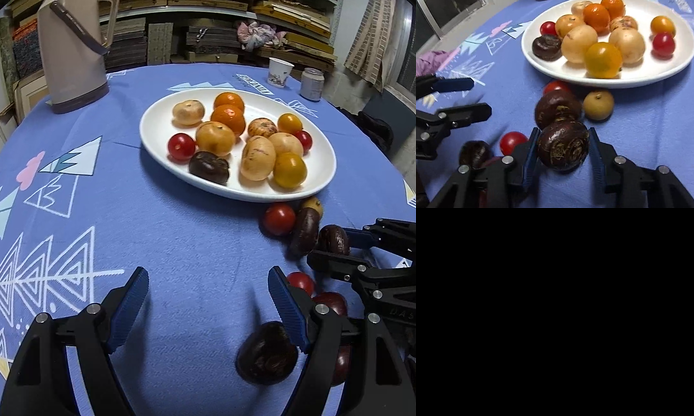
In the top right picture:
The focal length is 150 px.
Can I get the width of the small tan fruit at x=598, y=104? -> 0.028 metres
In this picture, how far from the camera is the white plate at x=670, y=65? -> 0.136 metres
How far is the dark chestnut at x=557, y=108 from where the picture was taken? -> 0.116 metres
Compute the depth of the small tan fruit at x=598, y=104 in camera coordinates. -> 0.120 metres
